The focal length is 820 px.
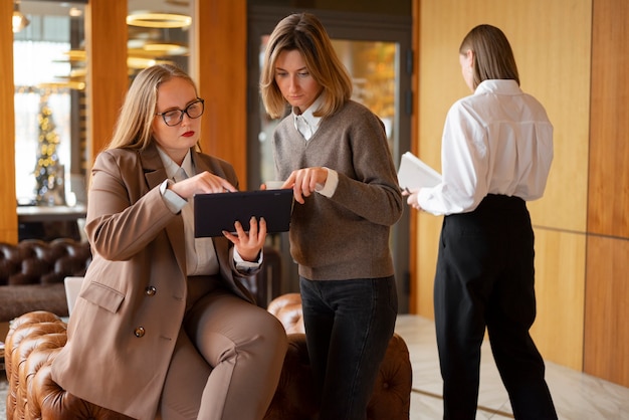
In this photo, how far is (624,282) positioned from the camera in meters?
4.41

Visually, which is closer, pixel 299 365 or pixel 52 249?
pixel 299 365

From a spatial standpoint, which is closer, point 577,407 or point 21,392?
point 21,392

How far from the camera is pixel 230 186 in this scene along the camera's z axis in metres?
2.26

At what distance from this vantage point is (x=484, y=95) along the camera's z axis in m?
3.13

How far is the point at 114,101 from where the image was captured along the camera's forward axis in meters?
5.43

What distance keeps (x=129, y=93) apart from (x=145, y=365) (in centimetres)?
82

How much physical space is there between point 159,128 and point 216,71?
3.29m

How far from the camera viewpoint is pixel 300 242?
2.47m

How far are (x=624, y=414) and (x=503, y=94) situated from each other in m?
1.82

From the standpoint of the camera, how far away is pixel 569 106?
15.6 feet

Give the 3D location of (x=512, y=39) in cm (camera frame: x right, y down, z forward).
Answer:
(127, -109, 522)

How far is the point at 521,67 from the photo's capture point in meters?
5.14

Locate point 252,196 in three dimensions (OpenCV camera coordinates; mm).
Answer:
(-164, -36, 2178)

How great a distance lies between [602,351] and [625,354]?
0.19 m

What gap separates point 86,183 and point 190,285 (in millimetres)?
3314

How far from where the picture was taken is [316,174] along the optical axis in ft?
7.27

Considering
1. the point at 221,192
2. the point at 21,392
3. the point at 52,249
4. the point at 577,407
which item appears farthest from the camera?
the point at 52,249

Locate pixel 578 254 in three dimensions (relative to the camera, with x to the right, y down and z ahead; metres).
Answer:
(1.53, 0.26, 4.75)

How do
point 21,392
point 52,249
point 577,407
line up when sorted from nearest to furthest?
point 21,392 < point 577,407 < point 52,249

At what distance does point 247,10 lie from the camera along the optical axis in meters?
5.76

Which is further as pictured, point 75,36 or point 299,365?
point 75,36

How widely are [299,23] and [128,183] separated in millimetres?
681
